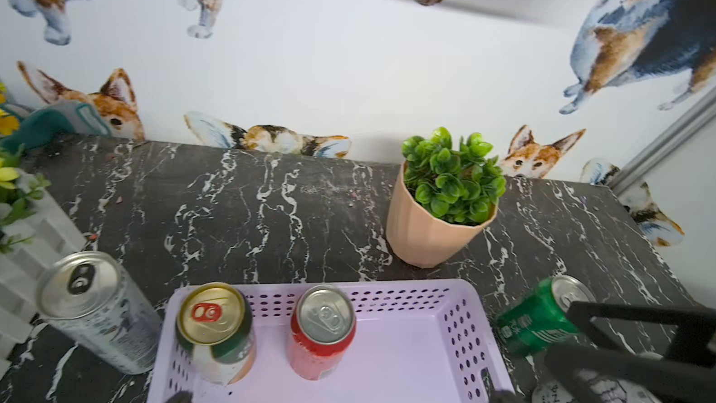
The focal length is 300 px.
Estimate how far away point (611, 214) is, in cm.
63.7
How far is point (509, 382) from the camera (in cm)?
32.1
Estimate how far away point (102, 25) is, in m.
0.412
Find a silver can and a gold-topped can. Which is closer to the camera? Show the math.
Silver can: pixel (90, 300), depth ≈ 22.7 cm
Gold-topped can: pixel (214, 321), depth ≈ 26.2 cm
Compare the depths: 22.7 < 26.2
Answer: silver can
